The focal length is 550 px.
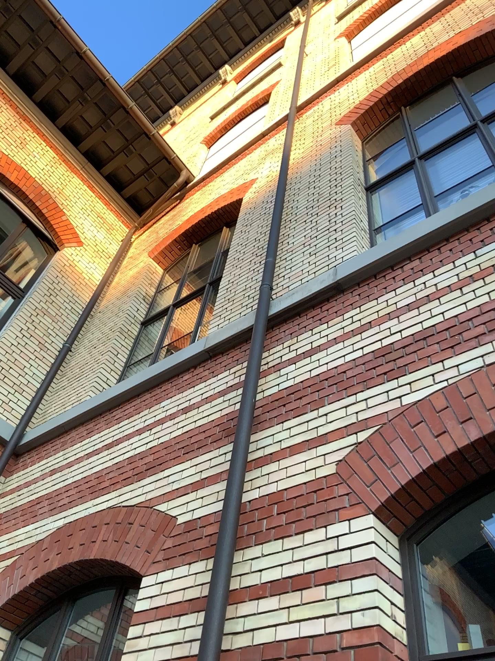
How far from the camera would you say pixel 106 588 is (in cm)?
409

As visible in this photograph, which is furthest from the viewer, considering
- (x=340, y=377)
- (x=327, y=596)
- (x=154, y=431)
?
(x=154, y=431)

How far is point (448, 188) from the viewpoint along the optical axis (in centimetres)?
484

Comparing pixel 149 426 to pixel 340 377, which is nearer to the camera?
pixel 340 377

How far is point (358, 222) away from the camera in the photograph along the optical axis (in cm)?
473

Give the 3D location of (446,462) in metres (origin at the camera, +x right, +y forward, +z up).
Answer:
(0.92, 2.54, -0.64)

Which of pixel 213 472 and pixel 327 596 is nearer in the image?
pixel 327 596

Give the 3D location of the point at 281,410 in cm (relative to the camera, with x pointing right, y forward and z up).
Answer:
(22, 346, -54)

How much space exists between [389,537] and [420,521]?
0.23 m

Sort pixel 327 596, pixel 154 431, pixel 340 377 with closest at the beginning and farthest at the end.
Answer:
pixel 327 596
pixel 340 377
pixel 154 431

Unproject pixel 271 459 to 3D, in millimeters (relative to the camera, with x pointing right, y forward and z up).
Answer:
(142, 3223, -796)

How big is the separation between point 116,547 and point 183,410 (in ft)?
3.60

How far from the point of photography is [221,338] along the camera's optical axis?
15.2ft

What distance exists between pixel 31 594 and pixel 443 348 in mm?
3463

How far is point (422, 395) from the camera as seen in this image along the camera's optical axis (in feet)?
9.30

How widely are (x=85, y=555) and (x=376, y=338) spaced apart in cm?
253

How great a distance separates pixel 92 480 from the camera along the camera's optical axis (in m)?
4.52

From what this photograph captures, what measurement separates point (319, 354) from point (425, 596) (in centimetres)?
153

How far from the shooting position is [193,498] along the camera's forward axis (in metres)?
3.47

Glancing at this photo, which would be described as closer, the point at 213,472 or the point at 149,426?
the point at 213,472

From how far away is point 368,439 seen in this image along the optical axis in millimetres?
2867

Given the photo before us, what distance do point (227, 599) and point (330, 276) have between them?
2.31 m

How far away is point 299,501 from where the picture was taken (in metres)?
2.87
